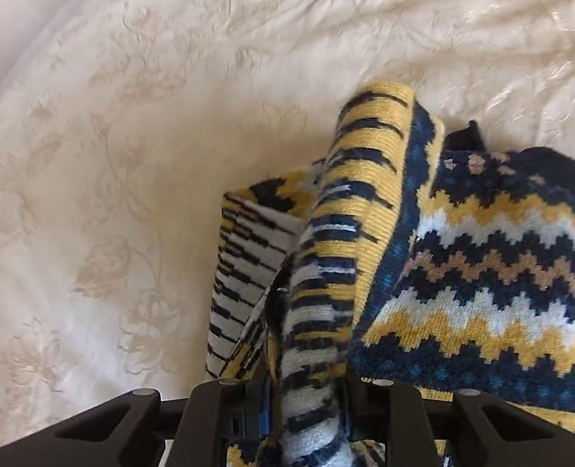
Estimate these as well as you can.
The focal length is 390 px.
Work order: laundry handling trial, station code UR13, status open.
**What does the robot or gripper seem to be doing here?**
It seems to be gripping a patterned piece of fabric, perhaps to fold or move it.

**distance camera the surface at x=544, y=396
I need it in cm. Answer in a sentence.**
I'd say 14.3cm.

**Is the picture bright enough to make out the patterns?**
Yes, the patterns are clearly visible.

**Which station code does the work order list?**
UR13

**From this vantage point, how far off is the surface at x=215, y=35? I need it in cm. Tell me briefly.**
Estimated at 34.8cm.

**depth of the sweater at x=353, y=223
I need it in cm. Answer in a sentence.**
The camera is 13.7cm from the sweater at x=353, y=223.

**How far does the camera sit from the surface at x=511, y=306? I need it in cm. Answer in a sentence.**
That's 16.7cm.

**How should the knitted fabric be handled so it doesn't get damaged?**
Grip it gently and avoid tugging, so the knit doesn't stretch or snag.

